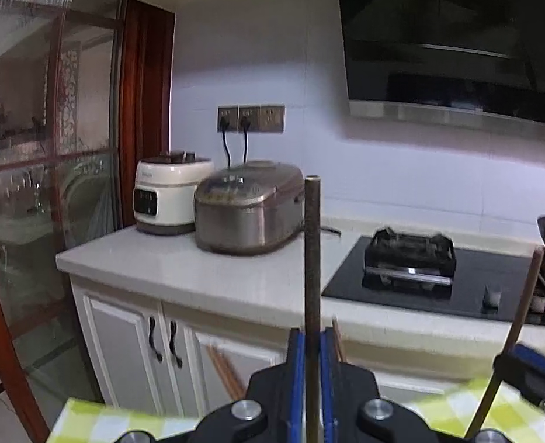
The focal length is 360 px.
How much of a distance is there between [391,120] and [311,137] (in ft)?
0.88

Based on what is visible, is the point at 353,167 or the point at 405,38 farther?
the point at 353,167

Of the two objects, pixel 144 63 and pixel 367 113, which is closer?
pixel 367 113

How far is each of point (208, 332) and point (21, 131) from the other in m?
0.84

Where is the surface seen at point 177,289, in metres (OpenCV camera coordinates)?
(-0.202, 0.140, 0.737)

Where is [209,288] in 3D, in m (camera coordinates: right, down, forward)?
(-0.131, 0.136, 0.733)

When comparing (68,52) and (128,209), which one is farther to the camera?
(128,209)

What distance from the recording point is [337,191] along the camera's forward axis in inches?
46.18

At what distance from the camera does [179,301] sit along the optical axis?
2.438 ft

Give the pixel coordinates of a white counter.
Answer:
(221, 276)

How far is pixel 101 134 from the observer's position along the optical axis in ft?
4.08

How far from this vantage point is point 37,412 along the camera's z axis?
3.002ft

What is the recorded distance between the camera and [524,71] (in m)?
0.70

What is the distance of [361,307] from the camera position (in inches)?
25.25

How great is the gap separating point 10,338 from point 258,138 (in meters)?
1.07

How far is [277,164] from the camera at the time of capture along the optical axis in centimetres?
106.1

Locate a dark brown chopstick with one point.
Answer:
(312,247)

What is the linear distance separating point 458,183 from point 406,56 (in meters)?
0.43

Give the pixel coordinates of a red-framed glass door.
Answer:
[40,158]

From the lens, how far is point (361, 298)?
0.67 m

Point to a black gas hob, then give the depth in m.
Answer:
(465,276), 0.766 m
